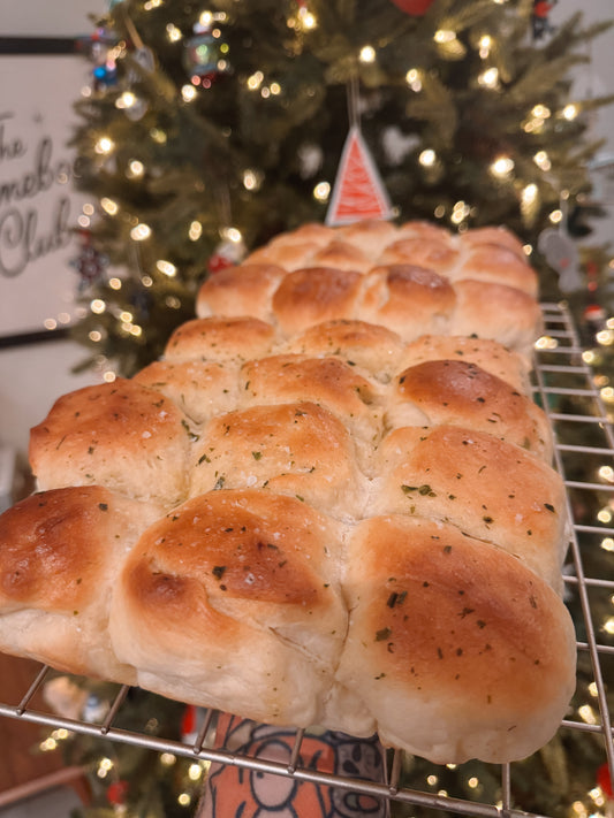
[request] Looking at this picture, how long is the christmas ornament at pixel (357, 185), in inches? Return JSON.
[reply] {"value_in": 3.7}
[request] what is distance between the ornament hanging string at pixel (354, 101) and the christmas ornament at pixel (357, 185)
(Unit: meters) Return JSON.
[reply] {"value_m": 0.079}
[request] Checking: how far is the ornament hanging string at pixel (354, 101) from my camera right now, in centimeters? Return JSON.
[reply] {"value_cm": 79.6}
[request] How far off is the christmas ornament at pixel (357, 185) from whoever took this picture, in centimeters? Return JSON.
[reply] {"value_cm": 81.4}
